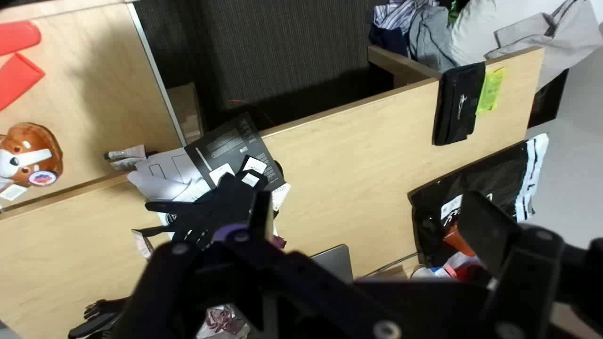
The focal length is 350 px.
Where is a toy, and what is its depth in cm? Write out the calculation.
Location: (32, 155)
Edges: (31, 122), (31, 186)
Size in the image = 186 - 122 = 64 px
Physical size ~ 10.3 cm
Depth = focal length * physical size / size in the image = 350 * 10.3 / 64 = 56.3 cm
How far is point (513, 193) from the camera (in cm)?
96.9
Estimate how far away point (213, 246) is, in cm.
11.8
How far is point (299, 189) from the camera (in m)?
0.73
